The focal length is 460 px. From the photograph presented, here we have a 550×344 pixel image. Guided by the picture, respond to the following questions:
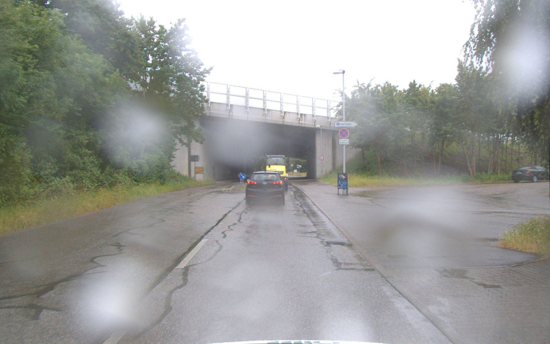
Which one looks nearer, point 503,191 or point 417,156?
point 503,191

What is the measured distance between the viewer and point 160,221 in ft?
43.5

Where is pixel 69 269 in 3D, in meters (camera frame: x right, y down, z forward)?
(-3.08, 1.40, 6.76)

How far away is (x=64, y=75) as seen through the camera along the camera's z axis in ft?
60.9

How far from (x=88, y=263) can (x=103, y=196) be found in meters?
12.2

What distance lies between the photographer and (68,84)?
63.9 ft

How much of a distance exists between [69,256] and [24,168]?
30.3ft

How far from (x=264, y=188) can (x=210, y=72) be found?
26.6 meters

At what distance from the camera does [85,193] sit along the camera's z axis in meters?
17.8

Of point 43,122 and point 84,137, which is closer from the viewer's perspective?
point 43,122

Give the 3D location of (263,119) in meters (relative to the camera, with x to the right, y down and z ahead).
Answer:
(-2.05, -5.89, 57.34)

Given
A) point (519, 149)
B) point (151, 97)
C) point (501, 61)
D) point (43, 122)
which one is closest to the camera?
point (501, 61)

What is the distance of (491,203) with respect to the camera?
70.4 feet

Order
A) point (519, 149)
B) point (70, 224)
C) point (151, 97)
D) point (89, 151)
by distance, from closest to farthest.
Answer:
point (519, 149), point (70, 224), point (89, 151), point (151, 97)

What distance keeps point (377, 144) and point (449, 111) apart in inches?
367

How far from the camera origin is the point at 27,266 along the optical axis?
7.10 m

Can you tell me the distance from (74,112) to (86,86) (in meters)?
3.39

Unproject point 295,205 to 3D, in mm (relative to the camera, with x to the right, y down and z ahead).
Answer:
(684, 1485, 20034)

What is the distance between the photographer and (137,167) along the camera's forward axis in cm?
2942

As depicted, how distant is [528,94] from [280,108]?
1987 inches

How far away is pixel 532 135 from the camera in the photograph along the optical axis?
33.3 feet

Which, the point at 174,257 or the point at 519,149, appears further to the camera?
the point at 519,149

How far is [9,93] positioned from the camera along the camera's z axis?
13.4 m
